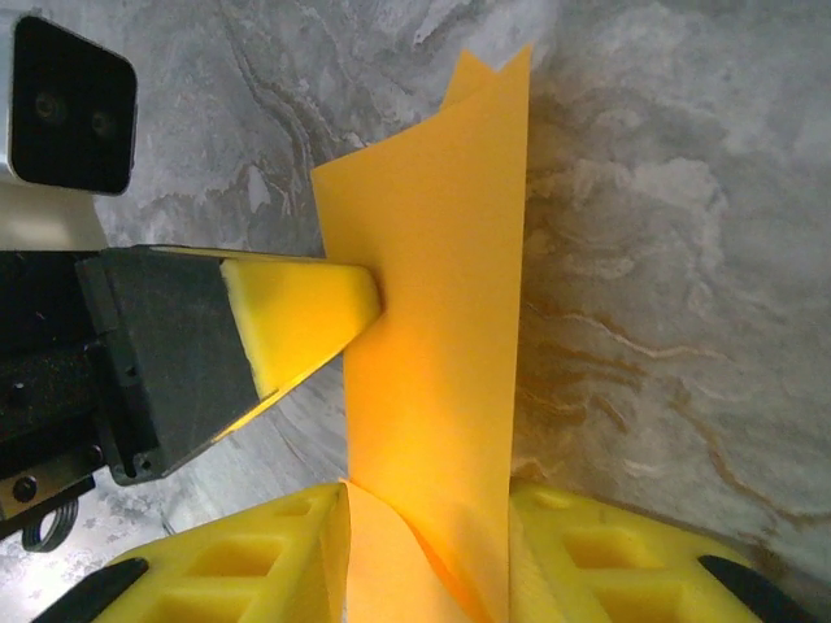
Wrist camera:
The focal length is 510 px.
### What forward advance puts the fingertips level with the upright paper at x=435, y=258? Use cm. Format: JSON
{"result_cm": 4.4}

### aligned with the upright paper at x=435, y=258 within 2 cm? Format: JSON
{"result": false}

